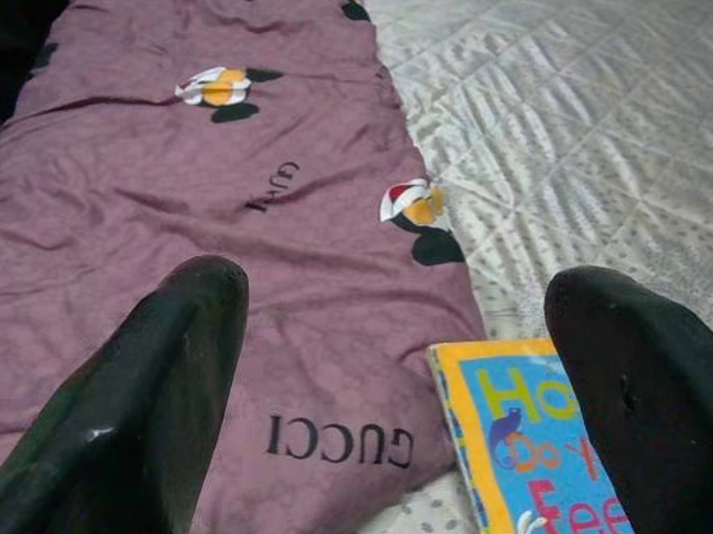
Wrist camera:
| Euclidean point (x=593, y=419)–the book seen at (x=537, y=473) | 11.7in |
| the book seen at (x=537, y=473) distance to camera | 13.6in |
| camera depth of point (x=179, y=366) | 2.6in |
| estimated depth of point (x=74, y=12) | 31.6in |
| range to point (x=251, y=96) | 25.7in |
| deeper of point (x=360, y=363) and point (x=199, y=432) | point (x=360, y=363) |
